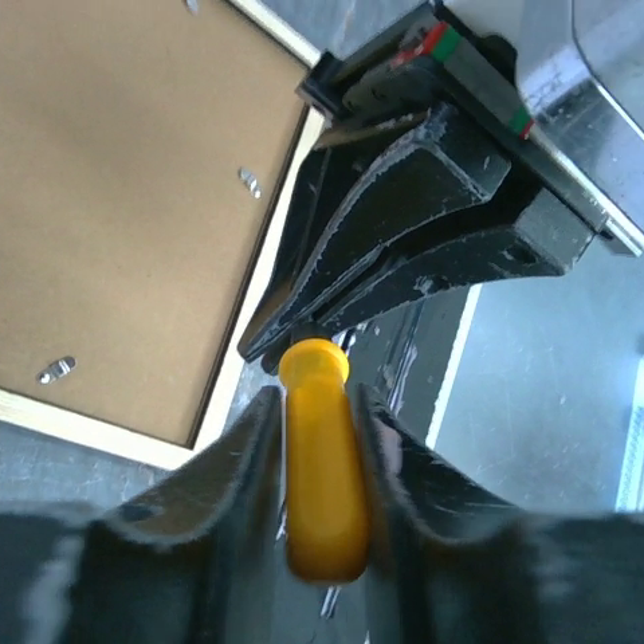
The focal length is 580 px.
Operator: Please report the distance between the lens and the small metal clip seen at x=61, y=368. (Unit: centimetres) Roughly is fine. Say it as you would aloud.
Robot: thirty-three centimetres
